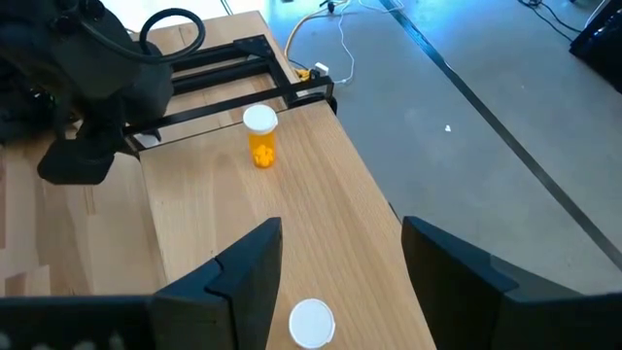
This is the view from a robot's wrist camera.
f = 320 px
distance camera to the spot at pixel [322, 62]	185.1 cm
farther one between the spot at pixel [296, 130] and the spot at pixel [33, 244]	the spot at pixel [33, 244]
direct distance the spot at pixel [322, 62]–the spot at pixel [548, 329]	193.1 cm
